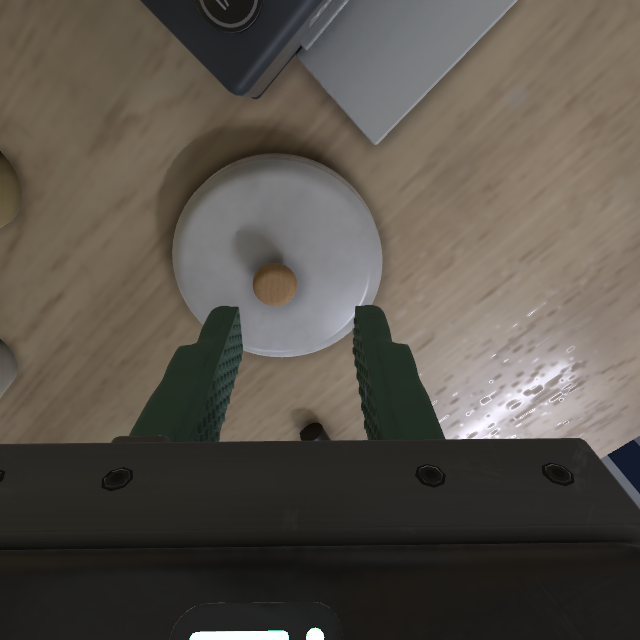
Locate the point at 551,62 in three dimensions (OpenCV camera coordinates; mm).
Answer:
(107, -119, 198)

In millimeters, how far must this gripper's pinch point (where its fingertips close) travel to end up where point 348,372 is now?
118

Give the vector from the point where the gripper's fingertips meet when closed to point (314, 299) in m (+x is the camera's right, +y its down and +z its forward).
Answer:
(0.006, -0.014, 0.060)

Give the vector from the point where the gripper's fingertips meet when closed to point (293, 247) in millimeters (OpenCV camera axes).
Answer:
(-5, -39, 46)

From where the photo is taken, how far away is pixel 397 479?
0.225 ft

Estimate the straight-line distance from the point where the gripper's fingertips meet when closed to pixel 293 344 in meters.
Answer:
0.08

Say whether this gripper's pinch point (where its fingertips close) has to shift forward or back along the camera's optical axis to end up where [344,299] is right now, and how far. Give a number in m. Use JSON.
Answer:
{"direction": "forward", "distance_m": 0.062}

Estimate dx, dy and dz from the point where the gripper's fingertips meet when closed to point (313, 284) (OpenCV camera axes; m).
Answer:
(0.005, -0.022, 0.055)

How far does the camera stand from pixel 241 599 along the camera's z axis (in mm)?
51

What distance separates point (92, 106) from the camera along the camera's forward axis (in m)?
0.20

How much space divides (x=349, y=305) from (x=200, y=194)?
0.09 meters

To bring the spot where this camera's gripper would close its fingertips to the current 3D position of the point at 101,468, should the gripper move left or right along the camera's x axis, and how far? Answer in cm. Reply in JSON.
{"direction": "left", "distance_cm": 2.8}

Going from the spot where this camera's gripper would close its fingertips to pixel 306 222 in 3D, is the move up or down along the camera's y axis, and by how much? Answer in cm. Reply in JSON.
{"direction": "up", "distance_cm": 5.0}

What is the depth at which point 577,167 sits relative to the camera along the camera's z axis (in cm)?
21.9

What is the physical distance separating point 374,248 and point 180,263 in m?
0.10

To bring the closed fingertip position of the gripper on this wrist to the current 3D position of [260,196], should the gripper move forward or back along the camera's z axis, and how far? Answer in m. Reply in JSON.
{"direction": "forward", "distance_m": 0.037}

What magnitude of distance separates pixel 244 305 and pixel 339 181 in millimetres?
79

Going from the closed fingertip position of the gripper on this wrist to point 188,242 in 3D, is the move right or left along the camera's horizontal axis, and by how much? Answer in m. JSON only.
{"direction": "left", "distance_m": 0.057}

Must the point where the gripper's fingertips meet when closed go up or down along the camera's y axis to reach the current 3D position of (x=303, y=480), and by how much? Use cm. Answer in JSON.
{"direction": "down", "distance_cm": 2.2}

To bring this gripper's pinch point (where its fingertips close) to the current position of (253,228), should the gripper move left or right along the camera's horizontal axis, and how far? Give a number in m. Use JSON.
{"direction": "left", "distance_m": 0.024}
